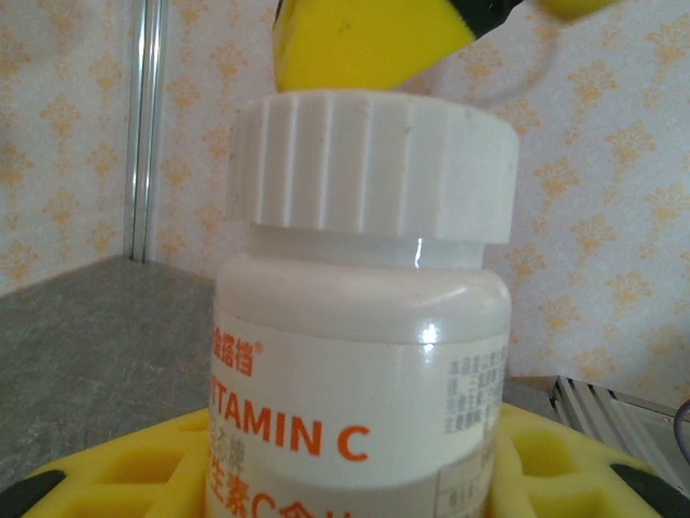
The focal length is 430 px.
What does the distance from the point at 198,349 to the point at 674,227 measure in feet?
2.067

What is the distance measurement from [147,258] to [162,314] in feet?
0.728

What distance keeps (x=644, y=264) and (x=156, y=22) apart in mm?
775

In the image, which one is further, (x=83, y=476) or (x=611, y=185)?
(x=611, y=185)

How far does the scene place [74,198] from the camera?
609mm

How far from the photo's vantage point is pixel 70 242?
62.1 centimetres

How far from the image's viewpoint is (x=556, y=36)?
52.6 cm

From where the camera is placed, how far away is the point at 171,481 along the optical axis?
0.200ft

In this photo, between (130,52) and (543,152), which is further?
(130,52)

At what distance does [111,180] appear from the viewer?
0.666 m

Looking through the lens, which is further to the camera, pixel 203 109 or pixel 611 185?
pixel 203 109

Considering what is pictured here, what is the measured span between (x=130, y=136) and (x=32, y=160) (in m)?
0.167

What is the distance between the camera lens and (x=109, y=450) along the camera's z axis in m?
0.067

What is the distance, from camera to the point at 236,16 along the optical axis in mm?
611

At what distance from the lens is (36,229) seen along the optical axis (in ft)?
1.838

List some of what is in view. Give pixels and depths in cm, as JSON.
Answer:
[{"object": "white ribbed-capped plastic bottle", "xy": [361, 324], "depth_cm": 4.9}]

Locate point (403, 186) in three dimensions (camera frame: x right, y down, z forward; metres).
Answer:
(0.007, -0.009, 0.050)

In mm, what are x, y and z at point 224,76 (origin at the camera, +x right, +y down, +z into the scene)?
(-174, -278, 639)
